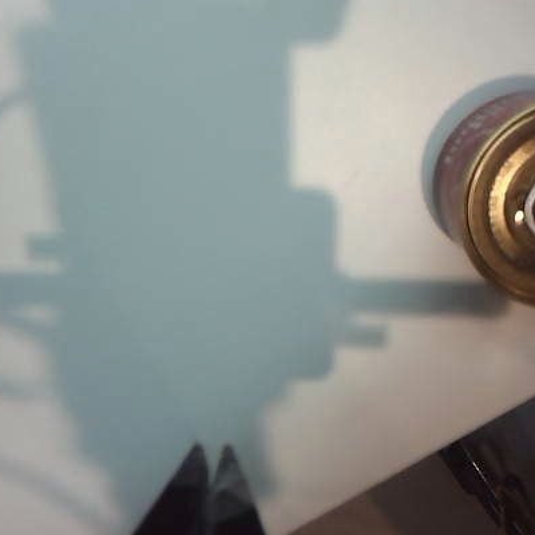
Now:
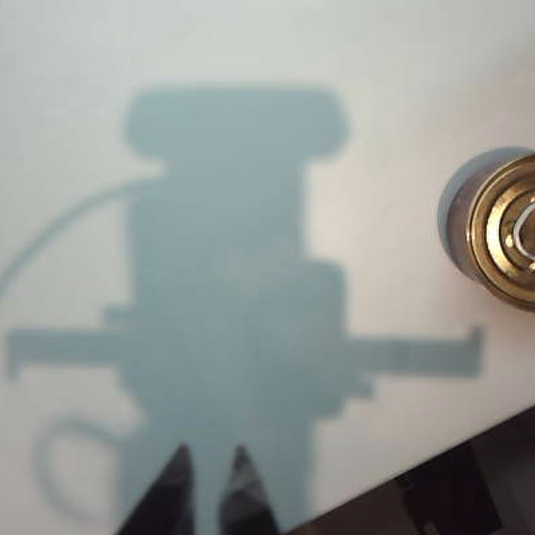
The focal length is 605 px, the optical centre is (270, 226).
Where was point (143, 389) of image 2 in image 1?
[73, 407]
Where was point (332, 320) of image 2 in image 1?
[294, 311]
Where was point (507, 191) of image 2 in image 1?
[518, 150]
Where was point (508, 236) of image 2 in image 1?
[518, 212]
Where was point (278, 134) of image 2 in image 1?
[203, 79]
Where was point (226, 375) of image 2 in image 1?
[171, 383]
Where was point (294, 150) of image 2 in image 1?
[227, 99]
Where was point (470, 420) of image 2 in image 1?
[467, 411]
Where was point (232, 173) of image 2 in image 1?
[147, 136]
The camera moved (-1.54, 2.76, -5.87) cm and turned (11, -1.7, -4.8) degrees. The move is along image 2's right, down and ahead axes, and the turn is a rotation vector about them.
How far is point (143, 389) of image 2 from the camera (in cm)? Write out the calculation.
Match in image 1: (73, 407)
Lens distortion: small
Corrected for the turn = (73, 407) rotated by (-11, 1.7, 4.8) degrees = (58, 522)
Shift in y = 522 - 389 = 133 px
Pixels from centre = 522 - 226 = 296 px
Depth = (focal length * move down - pixels from centre * move ahead) / shift = (605 * 2.76 - 296 * (-5.87)) / 133 = (1669.8 - (-1737.52)) / 133 = 3407.32 / 133 = 25.6 cm
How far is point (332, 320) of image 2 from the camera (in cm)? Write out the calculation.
Match in image 1: (294, 311)
Lens distortion: small
Corrected for the turn = (294, 311) rotated by (-11, 1.7, 4.8) degrees = (301, 437)
Shift in y = 437 - 320 = 117 px
Pixels from centre = 437 - 226 = 211 px
Depth = (focal length * move down - pixels from centre * move ahead) / shift = (605 * 2.76 - 211 * (-5.87)) / 117 = (1669.8 - (-1238.57)) / 117 = 2908.37 / 117 = 24.9 cm
